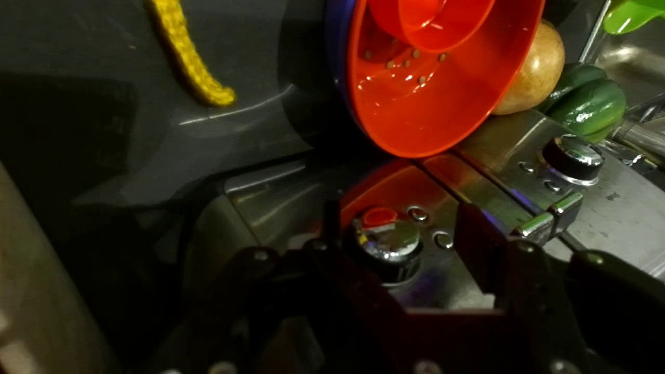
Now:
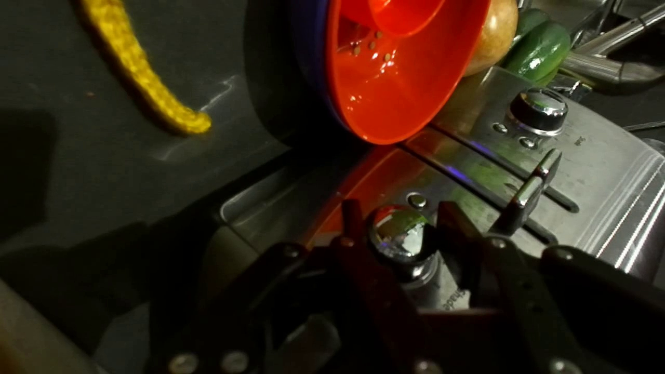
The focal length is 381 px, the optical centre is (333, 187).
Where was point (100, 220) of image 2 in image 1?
[118, 168]
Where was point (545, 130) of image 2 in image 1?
[577, 178]
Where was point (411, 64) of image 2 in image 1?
[446, 89]
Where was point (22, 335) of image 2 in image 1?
[18, 245]
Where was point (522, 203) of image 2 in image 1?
[525, 234]
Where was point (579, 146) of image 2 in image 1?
[611, 201]
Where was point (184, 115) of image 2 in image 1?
[211, 86]
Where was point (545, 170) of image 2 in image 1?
[560, 210]
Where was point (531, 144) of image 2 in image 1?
[556, 188]
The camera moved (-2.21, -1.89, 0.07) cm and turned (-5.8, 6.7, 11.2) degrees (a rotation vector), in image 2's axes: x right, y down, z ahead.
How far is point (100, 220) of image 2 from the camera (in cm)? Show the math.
In image 1: (118, 168)
Lens distortion: small
Corrected for the turn = (118, 168) rotated by (5.8, -6.7, -11.2) degrees = (50, 177)
Shift in x = 50 − 100 = -50 px
Pixels from centre = 50 − 333 = -283 px
Depth = (focal length × move right − pixels from centre × move ahead) / shift = (381 × (-2.21) − (-283) × 0.07) / (-50) = (-842.01 − (-19.81)) / (-50) = -822.2 / (-50) = 16.4 cm
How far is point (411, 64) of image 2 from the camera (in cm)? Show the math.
In image 1: (446, 89)
Lens distortion: small
Corrected for the turn = (446, 89) rotated by (5.8, -6.7, -11.2) degrees = (377, 34)
Shift in x = 377 − 411 = -34 px
Pixels from centre = 377 − 333 = 44 px
Depth = (focal length × move right − pixels from centre × move ahead) / shift = (381 × (-2.21) − 44 × 0.07) / (-34) = (-842.01 − 3.08) / (-34) = -845.09 / (-34) = 24.9 cm
